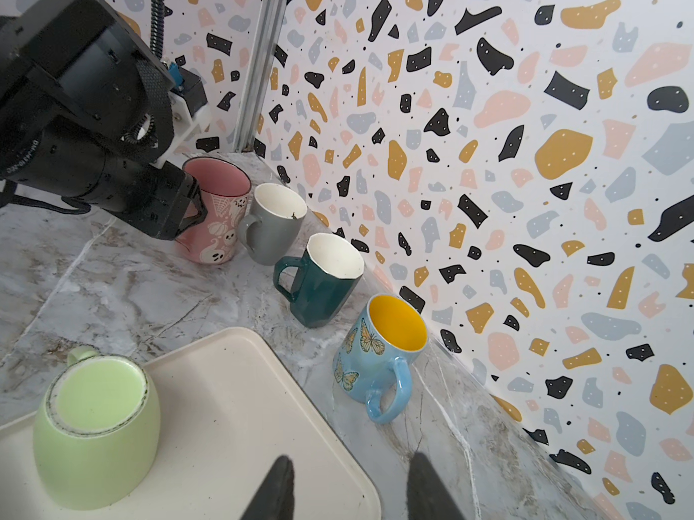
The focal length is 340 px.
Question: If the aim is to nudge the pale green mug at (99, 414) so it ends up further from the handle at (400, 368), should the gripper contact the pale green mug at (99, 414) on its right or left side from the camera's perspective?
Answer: Right.

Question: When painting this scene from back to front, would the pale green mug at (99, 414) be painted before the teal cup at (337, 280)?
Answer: No.

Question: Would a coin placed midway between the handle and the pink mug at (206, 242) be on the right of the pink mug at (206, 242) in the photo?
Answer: Yes.

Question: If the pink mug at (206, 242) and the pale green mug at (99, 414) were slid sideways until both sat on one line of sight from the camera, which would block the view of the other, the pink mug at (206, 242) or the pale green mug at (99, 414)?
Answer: The pale green mug.

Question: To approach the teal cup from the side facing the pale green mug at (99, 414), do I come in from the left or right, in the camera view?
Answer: Left.

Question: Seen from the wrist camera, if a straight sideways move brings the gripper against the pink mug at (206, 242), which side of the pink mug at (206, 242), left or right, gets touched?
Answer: Right.

